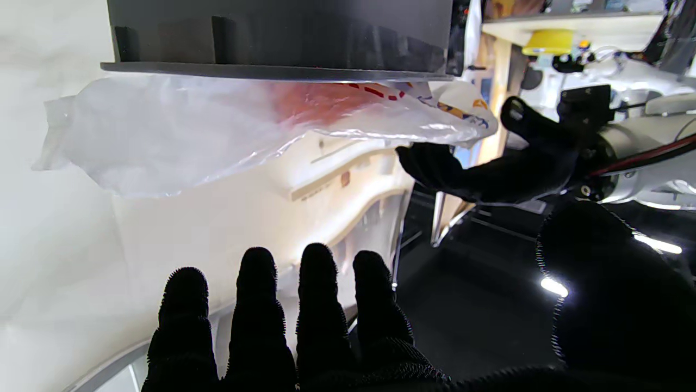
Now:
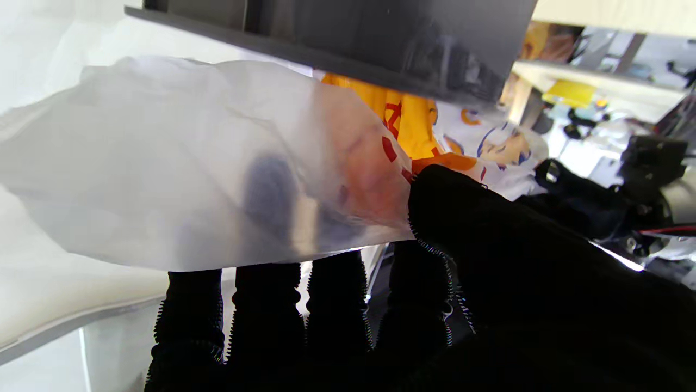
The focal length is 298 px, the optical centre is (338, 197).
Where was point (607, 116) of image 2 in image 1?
[592, 57]
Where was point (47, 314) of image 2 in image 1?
[97, 355]
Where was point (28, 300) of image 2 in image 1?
[78, 345]
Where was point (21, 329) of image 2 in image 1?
[78, 373]
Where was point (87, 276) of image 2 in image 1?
[126, 313]
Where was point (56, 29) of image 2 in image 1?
[51, 95]
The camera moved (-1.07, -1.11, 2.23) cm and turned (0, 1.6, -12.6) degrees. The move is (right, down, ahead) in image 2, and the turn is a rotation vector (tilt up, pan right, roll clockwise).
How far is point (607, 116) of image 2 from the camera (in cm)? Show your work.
Same point in image 1: (592, 57)
Lens distortion: small
Corrected for the turn = (592, 57) rotated by (0, -1.6, 12.6) degrees = (602, 117)
Disparity in x = 602 − 607 = -5 px, too small to triangulate
Depth ≈ 177.5 cm
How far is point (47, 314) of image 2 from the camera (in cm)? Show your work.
Same point in image 1: (97, 355)
Lens distortion: too large to triangulate
Depth ≈ 39.8 cm
